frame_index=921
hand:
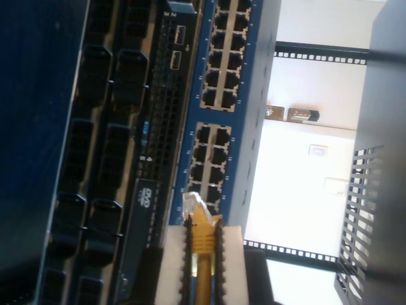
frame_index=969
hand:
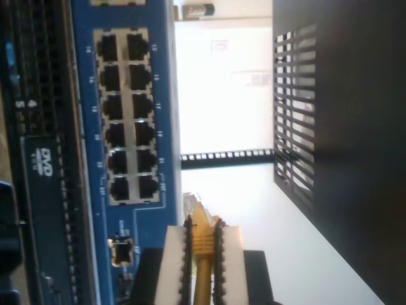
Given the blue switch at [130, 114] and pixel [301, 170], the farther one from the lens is pixel [301, 170].
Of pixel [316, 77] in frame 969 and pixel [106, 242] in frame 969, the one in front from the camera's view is pixel [106, 242] in frame 969.
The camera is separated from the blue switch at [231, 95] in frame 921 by 283 millimetres.
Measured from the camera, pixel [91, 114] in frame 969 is 191 millimetres away.
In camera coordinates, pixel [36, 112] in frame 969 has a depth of 179 millimetres.
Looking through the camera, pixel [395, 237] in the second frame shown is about 290 millimetres away.
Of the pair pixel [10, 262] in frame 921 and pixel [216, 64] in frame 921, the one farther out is pixel [10, 262] in frame 921.
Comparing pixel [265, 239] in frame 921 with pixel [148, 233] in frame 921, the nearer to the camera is pixel [148, 233] in frame 921.
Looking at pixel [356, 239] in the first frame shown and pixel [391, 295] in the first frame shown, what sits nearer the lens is pixel [391, 295] in the first frame shown.
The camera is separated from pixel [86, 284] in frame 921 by 278 millimetres.
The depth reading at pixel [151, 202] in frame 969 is 203 millimetres.
